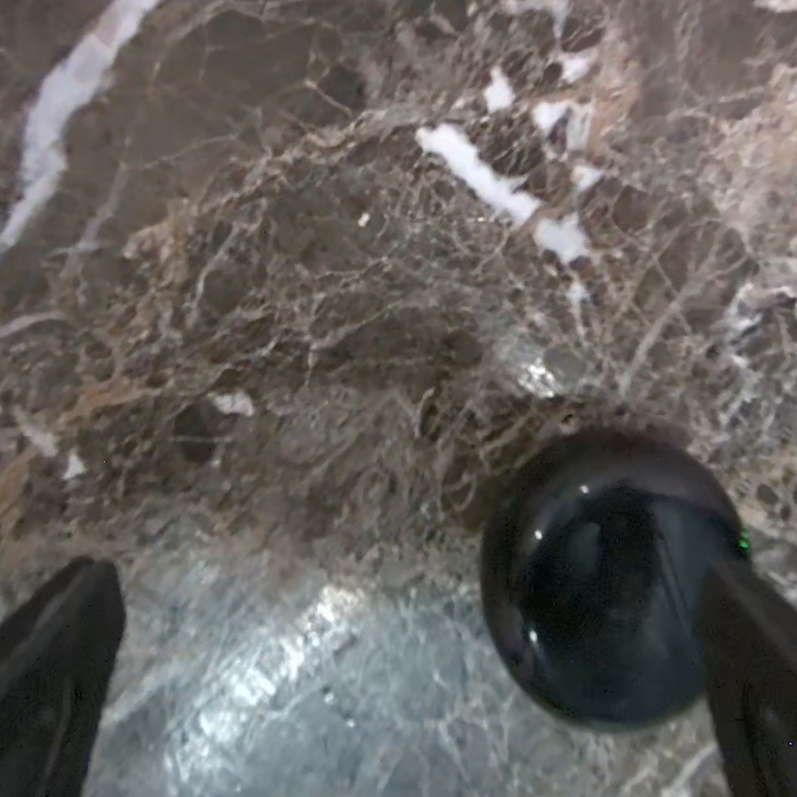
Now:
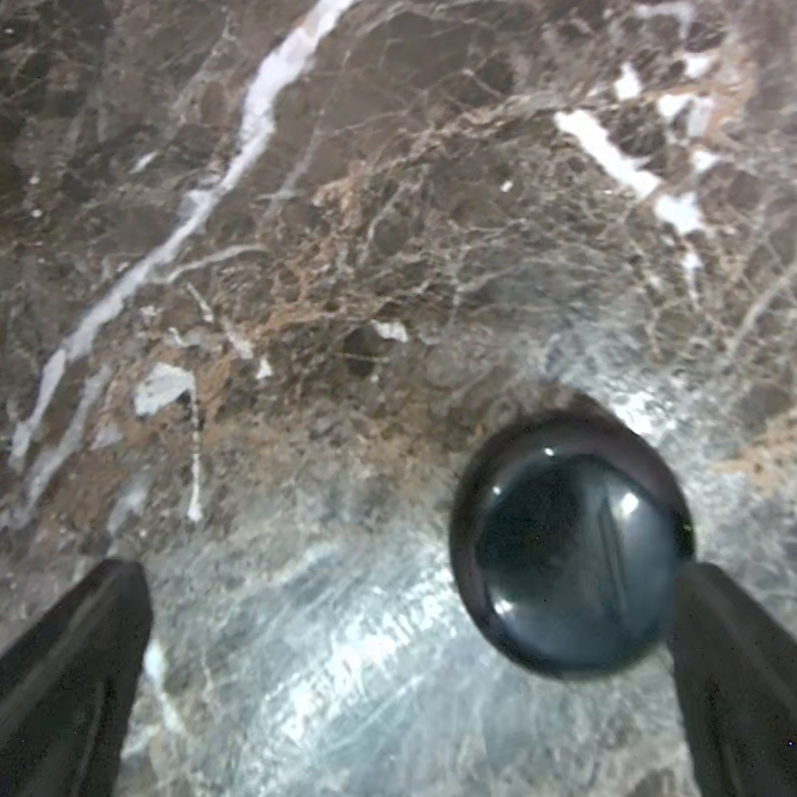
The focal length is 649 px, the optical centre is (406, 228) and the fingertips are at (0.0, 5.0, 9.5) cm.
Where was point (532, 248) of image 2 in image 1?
[397, 290]
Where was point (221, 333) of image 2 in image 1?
[13, 428]
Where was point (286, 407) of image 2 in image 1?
[106, 509]
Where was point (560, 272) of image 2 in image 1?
[431, 316]
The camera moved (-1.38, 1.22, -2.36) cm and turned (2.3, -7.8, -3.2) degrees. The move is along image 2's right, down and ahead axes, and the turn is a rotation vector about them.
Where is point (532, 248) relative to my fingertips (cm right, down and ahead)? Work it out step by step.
In image 1: (397, 290)
Lens distortion: small
Corrected for the turn = (397, 290) rotated by (-2.3, 7.8, 3.2) degrees = (482, 319)
Shift in y = 319 - 248 = 71 px
Pixels from centre = 319 - 228 = 91 px
Depth = (focal length * move down - pixels from centre * move ahead) / shift = (649 * 1.22 - 91 * (-2.36)) / 71 = (791.78 - (-214.76)) / 71 = 1006.54 / 71 = 14.2 cm
Right of the camera = (x - centre x) * depth / focal length = (532 - 406) * 14.2 / 649 = 2.8 cm
Down from the camera = (y - centre y) * depth / focal length = (248 - 228) * 14.2 / 649 = 0.4 cm
Offset = (right, down, depth) - fingertips = (2.8, 0.4, 14.2) - (0.0, 5.0, 9.5) = (2.8, -4.6, 4.7) cm
Is that point where the fingertips would close? no
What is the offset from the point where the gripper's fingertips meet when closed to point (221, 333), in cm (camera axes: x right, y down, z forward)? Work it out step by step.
In image 1: (13, 428)
Lens distortion: small
Corrected for the turn = (13, 428) rotated by (-2.3, 7.8, 3.2) degrees = (111, 423)
Shift in x = 111 - 221 = -110 px
Pixels from centre = 111 - 406 = -295 px
Depth = (focal length * move right - pixels from centre * move ahead) / shift = (649 * (-1.38) - (-295) * (-2.36)) / (-110) = (-895.62 - 696.2) / (-110) = -1591.82 / (-110) = 14.5 cm
Right of the camera = (x - centre x) * depth / focal length = (221 - 406) * 14.5 / 649 = -4.1 cm
Down from the camera = (y - centre y) * depth / focal length = (333 - 228) * 14.5 / 649 = 2.3 cm
Offset = (right, down, depth) - fingertips = (-4.1, 2.3, 14.5) - (0.0, 5.0, 9.5) = (-4.1, -2.7, 5.0) cm
Is that point where the fingertips would close? no
